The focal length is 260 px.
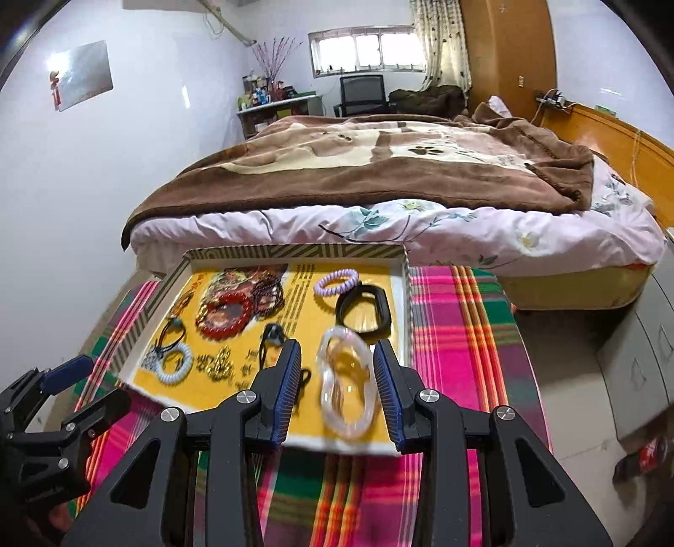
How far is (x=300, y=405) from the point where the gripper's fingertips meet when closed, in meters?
0.109

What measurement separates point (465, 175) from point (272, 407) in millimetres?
830

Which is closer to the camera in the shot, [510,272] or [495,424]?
[495,424]

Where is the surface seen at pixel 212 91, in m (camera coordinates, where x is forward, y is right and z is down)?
(1.590, -1.056, -1.650)

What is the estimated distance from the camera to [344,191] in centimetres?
62.4

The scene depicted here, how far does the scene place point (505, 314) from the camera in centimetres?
24.5

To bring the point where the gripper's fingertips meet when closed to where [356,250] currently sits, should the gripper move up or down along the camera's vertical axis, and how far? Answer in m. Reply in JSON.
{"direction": "up", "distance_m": 0.076}

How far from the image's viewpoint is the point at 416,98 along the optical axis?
5.745ft

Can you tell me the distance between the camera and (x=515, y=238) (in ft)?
1.500

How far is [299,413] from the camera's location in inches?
7.92

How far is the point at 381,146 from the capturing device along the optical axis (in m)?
0.942

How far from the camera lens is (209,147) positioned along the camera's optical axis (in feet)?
5.697

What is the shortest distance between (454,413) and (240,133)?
106.41 inches

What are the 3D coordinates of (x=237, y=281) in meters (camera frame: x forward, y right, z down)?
(0.339, -0.134, -0.001)

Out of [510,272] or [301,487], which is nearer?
[301,487]

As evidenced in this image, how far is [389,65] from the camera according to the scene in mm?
1863

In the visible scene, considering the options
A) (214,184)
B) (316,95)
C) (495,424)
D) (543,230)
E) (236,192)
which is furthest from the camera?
(316,95)

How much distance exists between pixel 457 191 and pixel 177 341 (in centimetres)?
69.3

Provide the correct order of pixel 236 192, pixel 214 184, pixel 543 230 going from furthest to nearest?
pixel 214 184 > pixel 236 192 > pixel 543 230

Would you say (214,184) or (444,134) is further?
(444,134)

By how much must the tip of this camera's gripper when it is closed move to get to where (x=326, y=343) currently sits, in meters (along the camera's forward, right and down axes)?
(0.078, -0.008, 0.013)

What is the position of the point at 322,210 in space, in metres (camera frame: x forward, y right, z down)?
(0.561, -0.027, -0.160)

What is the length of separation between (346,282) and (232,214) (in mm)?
464

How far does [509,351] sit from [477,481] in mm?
133

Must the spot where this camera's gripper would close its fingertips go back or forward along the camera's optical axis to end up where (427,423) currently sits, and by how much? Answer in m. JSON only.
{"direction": "back", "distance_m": 0.059}

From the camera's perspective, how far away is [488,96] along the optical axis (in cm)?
137.5

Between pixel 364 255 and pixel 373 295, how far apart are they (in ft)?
0.202
